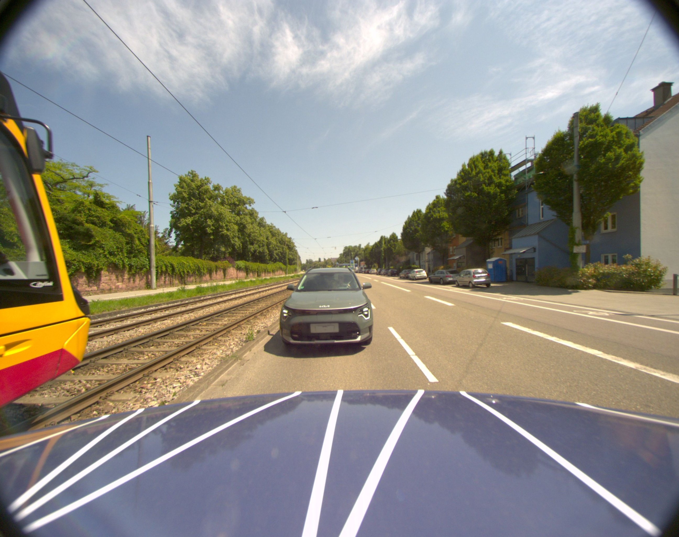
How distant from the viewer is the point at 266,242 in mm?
54926

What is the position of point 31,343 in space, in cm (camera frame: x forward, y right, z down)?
(222, -289, 67)

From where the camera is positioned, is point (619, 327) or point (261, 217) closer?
point (619, 327)

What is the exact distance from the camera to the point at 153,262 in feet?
59.3

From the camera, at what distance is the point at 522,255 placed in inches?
809

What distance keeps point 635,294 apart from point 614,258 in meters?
4.27

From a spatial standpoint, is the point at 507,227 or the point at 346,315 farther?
the point at 507,227

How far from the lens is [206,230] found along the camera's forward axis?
31.5 meters

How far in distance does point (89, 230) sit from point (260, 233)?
33245mm

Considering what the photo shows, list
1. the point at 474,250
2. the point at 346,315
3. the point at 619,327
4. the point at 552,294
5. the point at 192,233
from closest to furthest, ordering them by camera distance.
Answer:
the point at 346,315 < the point at 619,327 < the point at 552,294 < the point at 474,250 < the point at 192,233

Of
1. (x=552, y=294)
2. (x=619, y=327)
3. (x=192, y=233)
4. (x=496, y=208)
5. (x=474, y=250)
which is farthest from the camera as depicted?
(x=192, y=233)

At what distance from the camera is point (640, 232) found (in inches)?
565

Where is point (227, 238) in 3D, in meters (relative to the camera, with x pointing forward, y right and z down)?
(34.49, -16.39, -4.73)

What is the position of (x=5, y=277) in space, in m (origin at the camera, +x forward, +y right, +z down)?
(2.11, -2.97, 0.06)

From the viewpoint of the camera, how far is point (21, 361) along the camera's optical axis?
7.08ft

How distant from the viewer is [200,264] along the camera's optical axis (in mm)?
24925

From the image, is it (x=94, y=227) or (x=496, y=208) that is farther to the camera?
(x=496, y=208)

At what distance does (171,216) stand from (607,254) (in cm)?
5201

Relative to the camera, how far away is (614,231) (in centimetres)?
1574

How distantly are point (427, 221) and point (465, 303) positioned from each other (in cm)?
2811

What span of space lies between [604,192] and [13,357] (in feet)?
69.8

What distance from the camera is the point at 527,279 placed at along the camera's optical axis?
2001 centimetres

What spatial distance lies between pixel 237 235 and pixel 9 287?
36462 millimetres
